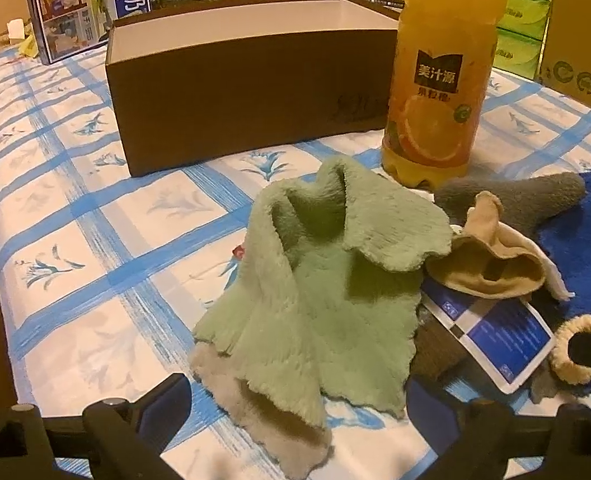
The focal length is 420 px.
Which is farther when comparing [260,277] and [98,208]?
[98,208]

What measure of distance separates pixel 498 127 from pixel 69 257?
49.9cm

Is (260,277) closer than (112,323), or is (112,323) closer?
(260,277)

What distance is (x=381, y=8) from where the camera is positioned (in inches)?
19.10

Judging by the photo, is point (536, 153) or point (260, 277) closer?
point (260, 277)

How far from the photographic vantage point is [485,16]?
0.270m

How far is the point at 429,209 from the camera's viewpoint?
0.231 meters

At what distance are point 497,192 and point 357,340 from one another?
13.7 centimetres

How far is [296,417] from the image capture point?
0.639 feet

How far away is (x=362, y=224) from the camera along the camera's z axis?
0.219 m

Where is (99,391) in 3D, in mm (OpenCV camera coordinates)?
(-118, 88, 219)

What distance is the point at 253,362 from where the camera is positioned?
0.194 meters

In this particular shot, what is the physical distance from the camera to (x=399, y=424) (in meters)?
0.207

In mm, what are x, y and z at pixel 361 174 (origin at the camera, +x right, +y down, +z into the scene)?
(37, -37, 233)

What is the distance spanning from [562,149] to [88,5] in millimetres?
953

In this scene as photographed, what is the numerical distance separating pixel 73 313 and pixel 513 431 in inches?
10.97

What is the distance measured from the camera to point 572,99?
57.8cm

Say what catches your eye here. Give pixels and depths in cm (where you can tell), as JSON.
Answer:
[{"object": "grey cloth", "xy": [508, 199]}, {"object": "blue-checked tablecloth", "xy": [88, 238], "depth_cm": 32.3}, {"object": "green cloth", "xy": [329, 283], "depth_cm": 25.0}, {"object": "brown open box", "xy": [251, 93], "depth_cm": 37.3}, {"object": "orange juice bottle", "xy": [441, 70], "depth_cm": 29.8}]
